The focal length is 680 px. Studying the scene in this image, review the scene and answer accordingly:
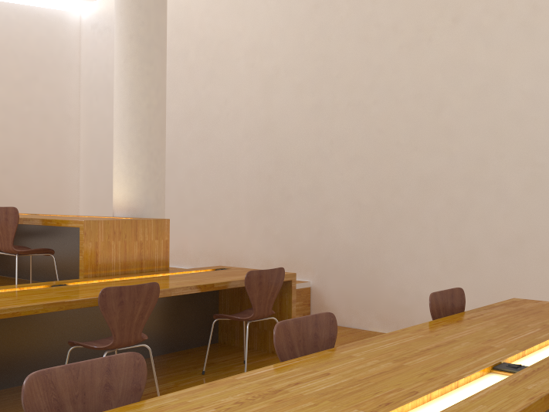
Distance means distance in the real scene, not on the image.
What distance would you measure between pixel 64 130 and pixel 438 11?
196 inches

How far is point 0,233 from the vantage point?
186 inches

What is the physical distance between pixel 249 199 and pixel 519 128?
2.73 m

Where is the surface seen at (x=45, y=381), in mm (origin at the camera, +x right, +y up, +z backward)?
(-573, -438, -1693)

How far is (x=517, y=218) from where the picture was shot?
17.1ft

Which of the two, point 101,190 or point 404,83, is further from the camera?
point 101,190

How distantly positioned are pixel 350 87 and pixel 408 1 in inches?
34.6

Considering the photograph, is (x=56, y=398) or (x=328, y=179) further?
(x=328, y=179)

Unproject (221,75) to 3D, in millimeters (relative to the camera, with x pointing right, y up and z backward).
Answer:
(-559, 1366, -7158)

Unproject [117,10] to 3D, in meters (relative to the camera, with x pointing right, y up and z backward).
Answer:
(-1.26, 1.57, -5.48)

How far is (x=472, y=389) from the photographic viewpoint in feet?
6.61

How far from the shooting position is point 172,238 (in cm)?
762

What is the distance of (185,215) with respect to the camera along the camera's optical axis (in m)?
7.49

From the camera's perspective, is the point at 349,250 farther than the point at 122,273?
Yes

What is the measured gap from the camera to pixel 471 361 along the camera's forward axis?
2.27 meters

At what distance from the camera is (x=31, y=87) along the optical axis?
8.17 metres

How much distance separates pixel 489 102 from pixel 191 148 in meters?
3.30

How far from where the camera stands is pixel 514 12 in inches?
206

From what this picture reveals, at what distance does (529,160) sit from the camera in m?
5.17

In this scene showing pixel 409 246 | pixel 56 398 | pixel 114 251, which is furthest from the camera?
pixel 409 246

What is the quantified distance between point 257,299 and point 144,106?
2.02 m

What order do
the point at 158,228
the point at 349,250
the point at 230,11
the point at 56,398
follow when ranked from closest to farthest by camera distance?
the point at 56,398 < the point at 158,228 < the point at 349,250 < the point at 230,11

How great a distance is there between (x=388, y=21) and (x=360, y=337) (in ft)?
8.84
